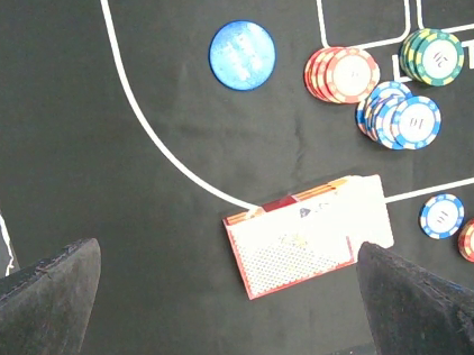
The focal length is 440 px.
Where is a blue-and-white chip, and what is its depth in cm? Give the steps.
Position in the image: (441, 214)
Opposite edges: (425, 232), (459, 199)
Span in pixels = √((459 - 425)² + (232 - 199)²) = 47 px
True span ≈ 4.0 cm
Depth = focal length · true span / span in pixels = 440 · 4.0 / 47 = 37.4 cm
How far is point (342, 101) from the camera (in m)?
0.329
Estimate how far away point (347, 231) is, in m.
0.349
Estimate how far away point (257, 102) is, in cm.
33.5
